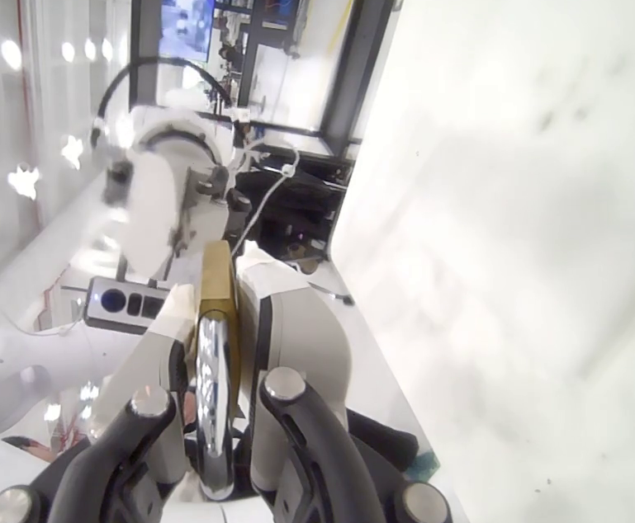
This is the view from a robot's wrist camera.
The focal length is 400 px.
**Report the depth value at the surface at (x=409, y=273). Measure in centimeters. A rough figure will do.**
40 centimeters

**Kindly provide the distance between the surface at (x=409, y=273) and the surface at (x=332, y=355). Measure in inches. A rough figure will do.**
12 inches

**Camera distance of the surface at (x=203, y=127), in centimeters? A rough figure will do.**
28 centimeters

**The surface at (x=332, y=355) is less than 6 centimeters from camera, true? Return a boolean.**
false

